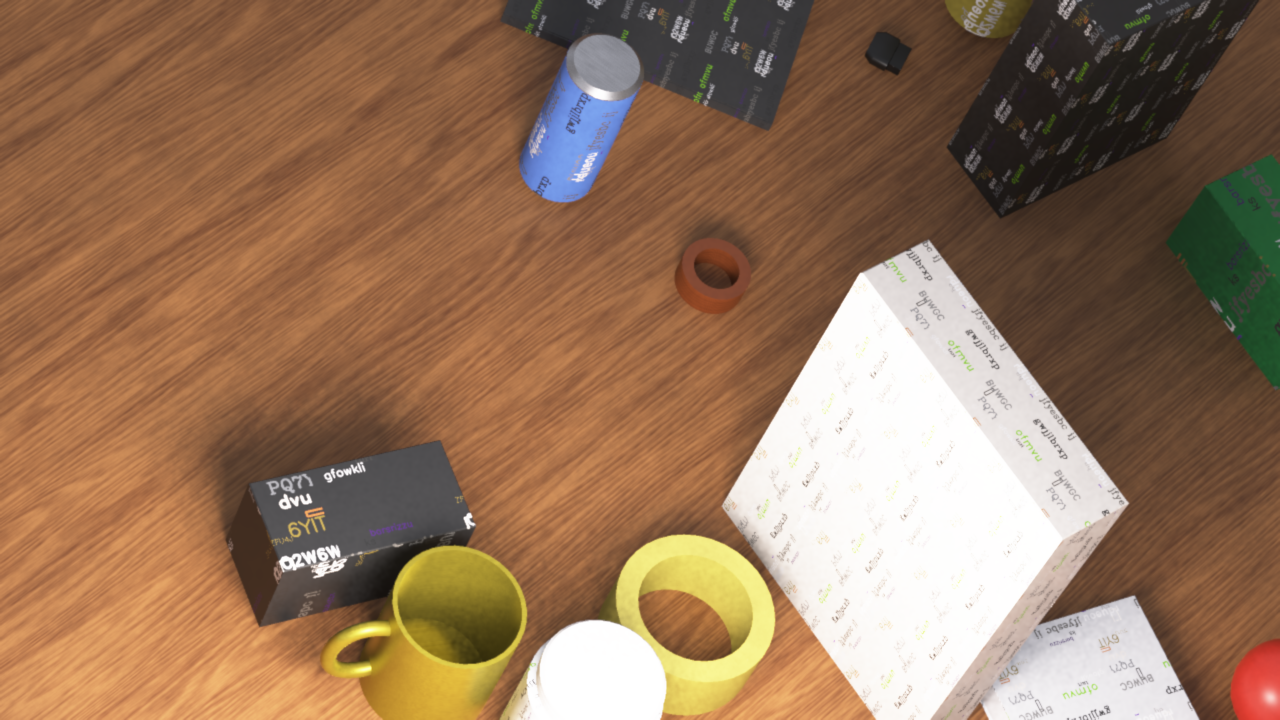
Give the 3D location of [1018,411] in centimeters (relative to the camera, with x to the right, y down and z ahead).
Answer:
(22.6, 3.1, 270.2)

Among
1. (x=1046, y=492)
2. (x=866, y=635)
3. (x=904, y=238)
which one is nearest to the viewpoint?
(x=1046, y=492)

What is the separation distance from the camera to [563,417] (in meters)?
2.969

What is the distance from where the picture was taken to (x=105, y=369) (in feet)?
9.493

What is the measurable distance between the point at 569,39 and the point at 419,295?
241 mm

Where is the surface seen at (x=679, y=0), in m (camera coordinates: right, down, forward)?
(0.028, -0.251, 3.159)

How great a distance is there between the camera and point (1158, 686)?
2.959 m

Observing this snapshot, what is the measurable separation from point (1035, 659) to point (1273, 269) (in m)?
0.346

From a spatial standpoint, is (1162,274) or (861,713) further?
(1162,274)

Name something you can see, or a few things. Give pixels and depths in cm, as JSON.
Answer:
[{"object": "can", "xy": [581, 117], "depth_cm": 296.6}, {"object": "mug", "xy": [436, 637], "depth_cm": 285.5}]

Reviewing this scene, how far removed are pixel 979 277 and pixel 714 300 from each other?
20.6 cm

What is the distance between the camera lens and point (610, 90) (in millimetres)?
2946

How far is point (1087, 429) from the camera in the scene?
121.21 inches

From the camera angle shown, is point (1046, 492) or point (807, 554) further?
point (807, 554)

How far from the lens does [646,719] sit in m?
2.735

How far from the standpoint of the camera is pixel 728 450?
9.813 feet

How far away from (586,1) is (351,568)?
0.524 meters

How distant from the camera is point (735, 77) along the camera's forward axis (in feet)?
10.295
